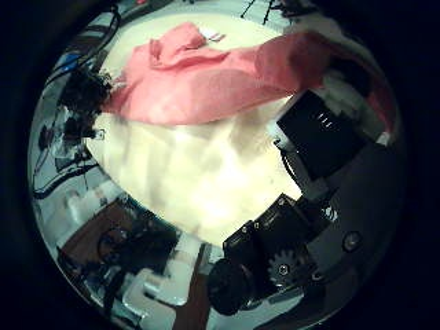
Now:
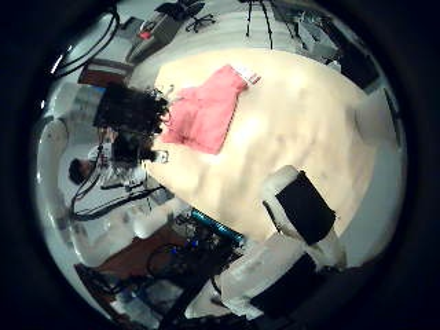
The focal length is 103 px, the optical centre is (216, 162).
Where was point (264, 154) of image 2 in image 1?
[194, 139]
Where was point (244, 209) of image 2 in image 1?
[171, 200]
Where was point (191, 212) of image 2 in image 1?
[128, 197]
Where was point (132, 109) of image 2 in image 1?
moved
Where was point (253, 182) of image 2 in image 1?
[179, 171]
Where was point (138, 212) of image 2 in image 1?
[74, 196]
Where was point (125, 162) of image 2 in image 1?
moved
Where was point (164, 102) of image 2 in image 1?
moved
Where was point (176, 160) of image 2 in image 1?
[108, 136]
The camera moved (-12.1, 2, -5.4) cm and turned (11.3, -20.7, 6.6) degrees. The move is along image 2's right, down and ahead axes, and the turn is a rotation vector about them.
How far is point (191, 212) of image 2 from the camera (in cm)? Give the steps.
Same point in image 1: (128, 197)
Lens distortion: too large to triangulate
Estimated depth ~ 55.6 cm
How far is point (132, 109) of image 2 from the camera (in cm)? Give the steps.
Same point in image 1: it moved, so can't triangulate
Estimated depth ~ 14.4 cm
